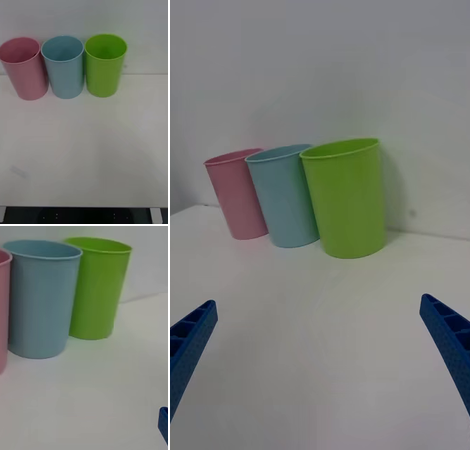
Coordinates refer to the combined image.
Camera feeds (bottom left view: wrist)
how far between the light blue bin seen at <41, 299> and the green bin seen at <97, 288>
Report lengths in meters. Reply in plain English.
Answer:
Straight-line distance, the light blue bin seen at <41, 299> to the green bin seen at <97, 288>: 0.159 m.
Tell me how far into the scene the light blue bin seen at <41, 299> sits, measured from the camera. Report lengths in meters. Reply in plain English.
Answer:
The distance from the camera to the light blue bin seen at <41, 299> is 0.534 m.
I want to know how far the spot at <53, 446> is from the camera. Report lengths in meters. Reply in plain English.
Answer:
Looking through the camera, the spot at <53, 446> is about 0.409 m away.
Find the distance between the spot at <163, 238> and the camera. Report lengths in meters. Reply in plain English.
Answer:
The distance from the camera to the spot at <163, 238> comes out to 0.927 m.
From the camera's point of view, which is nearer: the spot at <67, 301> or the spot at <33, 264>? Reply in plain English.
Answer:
When the spot at <67, 301> and the spot at <33, 264> are compared by distance to the camera, the closer is the spot at <33, 264>.
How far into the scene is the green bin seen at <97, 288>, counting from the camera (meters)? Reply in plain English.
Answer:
The green bin seen at <97, 288> lies at roughly 0.639 m from the camera.
